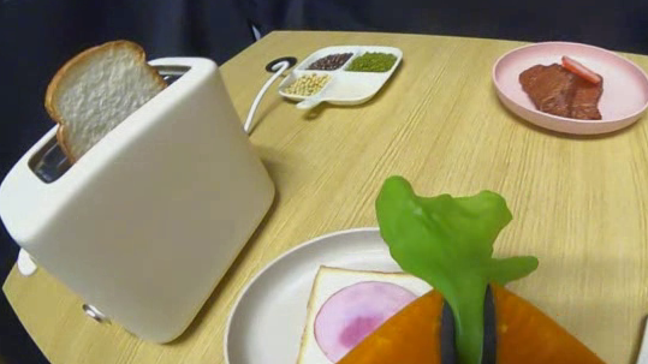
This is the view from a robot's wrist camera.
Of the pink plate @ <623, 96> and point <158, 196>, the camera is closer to point <158, 196>.
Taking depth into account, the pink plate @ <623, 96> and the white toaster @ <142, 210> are 532 mm apart.
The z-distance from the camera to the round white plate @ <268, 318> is 285 mm.
